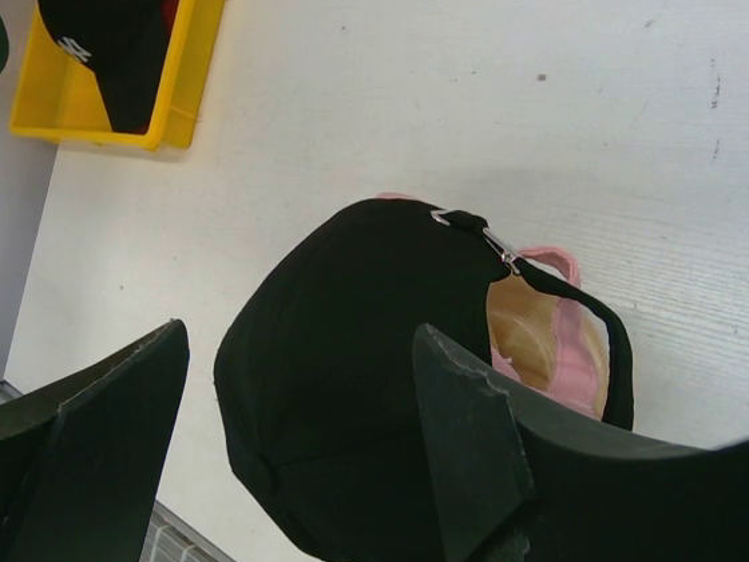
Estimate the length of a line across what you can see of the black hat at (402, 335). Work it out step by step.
True span ~ 15.6 cm
Endpoints: (300, 546), (462, 213)
Span in the image = sqrt((462 - 300)**2 + (546 - 213)**2) = 370 px
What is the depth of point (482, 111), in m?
0.420
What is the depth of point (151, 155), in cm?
66.8
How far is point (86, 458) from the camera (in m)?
0.086
